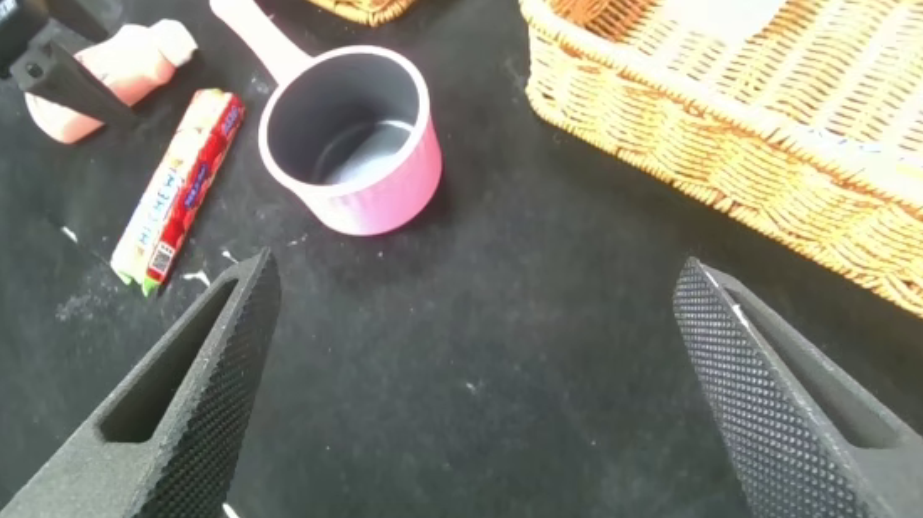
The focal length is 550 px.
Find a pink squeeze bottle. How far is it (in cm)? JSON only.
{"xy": [131, 61], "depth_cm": 36.2}
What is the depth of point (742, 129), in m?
0.211
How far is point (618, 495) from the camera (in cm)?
23.4
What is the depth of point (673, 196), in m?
0.273
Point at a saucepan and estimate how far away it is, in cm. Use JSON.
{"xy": [348, 134], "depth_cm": 32.4}
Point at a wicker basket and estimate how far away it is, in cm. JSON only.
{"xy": [855, 104], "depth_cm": 26.8}
